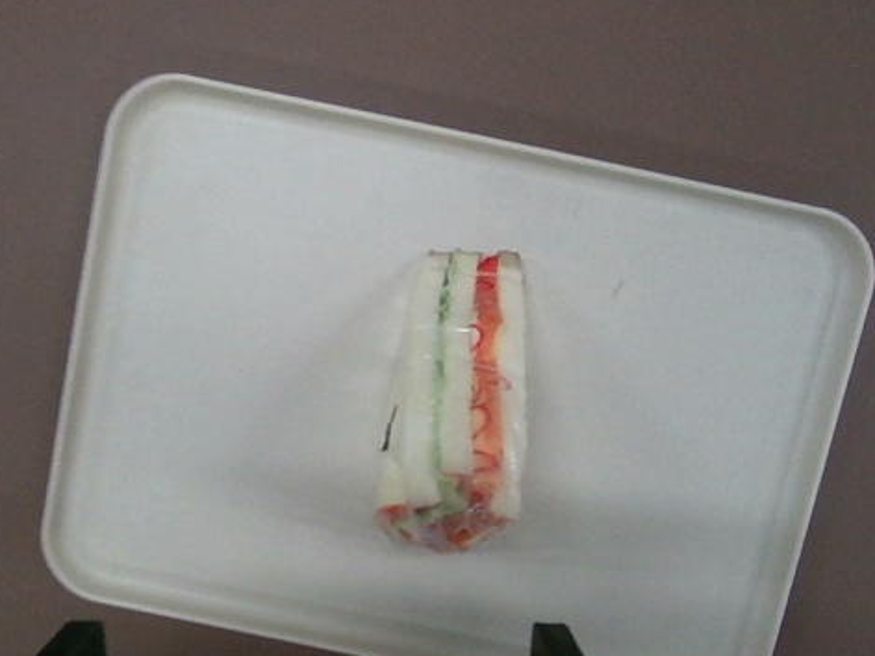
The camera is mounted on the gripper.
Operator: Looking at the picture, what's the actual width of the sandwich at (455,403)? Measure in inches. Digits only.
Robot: 2.4
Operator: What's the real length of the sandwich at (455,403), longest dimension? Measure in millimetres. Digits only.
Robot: 141
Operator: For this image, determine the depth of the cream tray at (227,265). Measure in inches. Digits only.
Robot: 14.0
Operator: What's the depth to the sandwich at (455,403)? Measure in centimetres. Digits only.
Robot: 30.7
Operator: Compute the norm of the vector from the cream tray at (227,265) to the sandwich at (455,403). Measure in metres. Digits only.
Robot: 0.136
